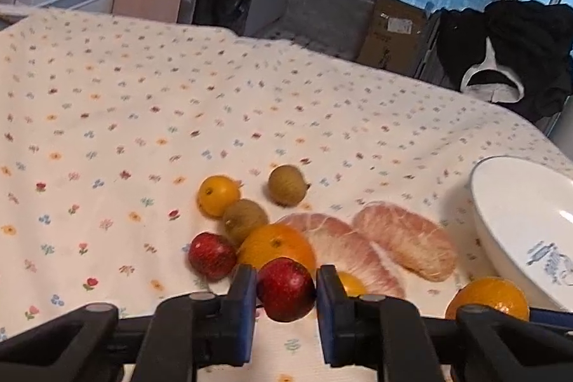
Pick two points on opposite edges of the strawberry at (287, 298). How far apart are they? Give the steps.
Physical size ≈ 2.0 cm
Endpoints: (287, 258), (287, 322)
Size in the image = 322 - 258 = 64 px
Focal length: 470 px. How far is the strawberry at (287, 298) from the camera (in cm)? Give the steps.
Depth = focal length · physical size / size in the image = 470 · 2.0 / 64 = 14.7 cm
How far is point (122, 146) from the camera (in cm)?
31.3
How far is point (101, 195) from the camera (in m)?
0.270
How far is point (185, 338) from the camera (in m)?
0.084
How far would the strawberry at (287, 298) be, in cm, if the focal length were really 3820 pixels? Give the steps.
Depth = focal length · physical size / size in the image = 3820 · 2.0 / 64 = 119.4 cm
